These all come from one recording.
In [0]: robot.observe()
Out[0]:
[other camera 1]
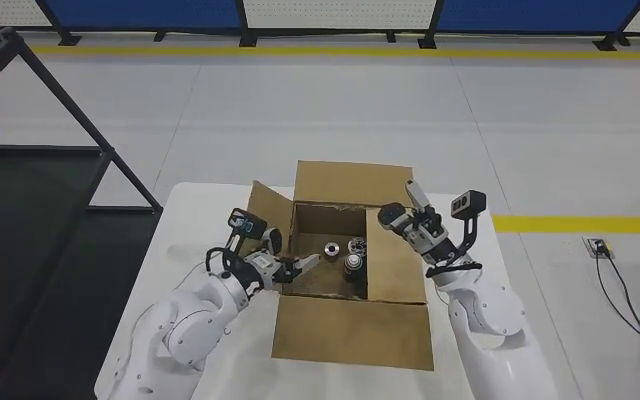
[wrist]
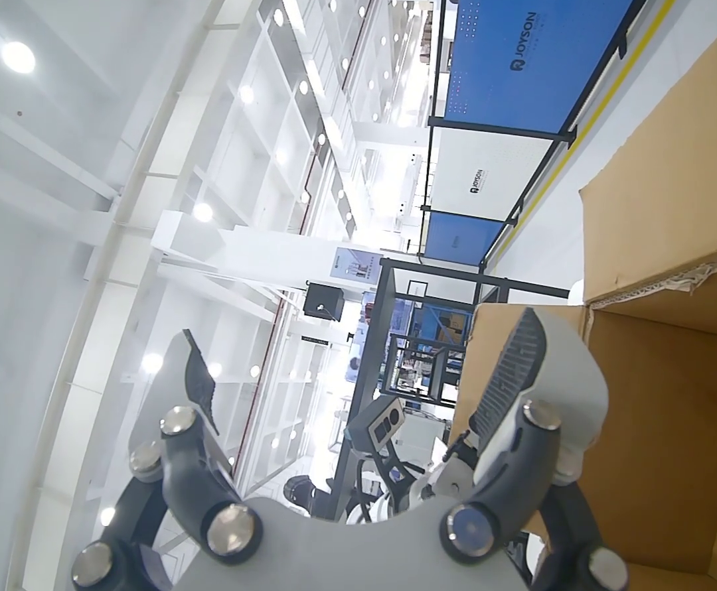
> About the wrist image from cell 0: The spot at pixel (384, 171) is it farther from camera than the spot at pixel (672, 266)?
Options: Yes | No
Yes
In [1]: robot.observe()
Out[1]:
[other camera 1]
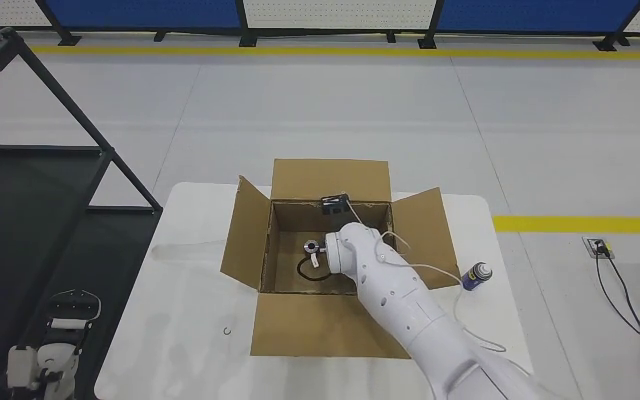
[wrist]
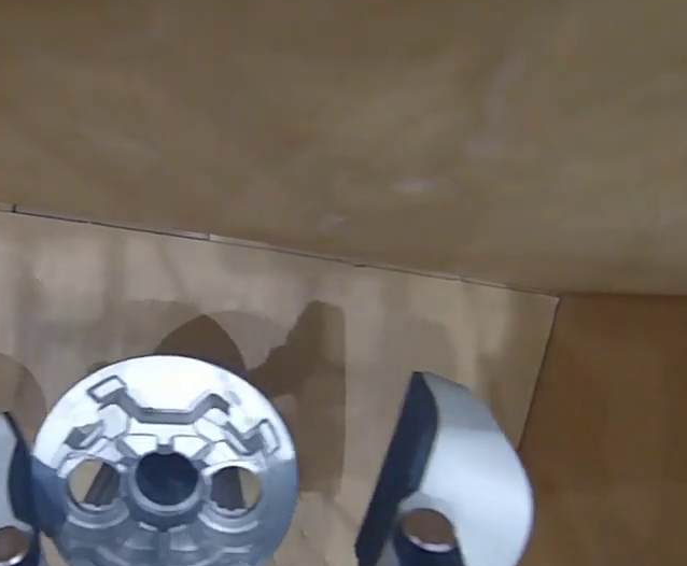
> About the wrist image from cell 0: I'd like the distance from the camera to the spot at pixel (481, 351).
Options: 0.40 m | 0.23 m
0.40 m
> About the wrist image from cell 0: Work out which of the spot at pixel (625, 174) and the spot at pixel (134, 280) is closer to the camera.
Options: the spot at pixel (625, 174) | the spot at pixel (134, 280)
the spot at pixel (625, 174)
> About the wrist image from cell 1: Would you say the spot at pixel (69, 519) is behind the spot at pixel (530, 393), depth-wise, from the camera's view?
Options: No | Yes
No
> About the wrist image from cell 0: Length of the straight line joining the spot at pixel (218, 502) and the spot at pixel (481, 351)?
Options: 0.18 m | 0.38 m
0.38 m
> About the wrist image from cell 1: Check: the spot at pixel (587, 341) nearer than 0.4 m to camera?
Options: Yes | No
Yes
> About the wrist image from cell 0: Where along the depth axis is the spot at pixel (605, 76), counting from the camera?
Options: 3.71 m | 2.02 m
2.02 m
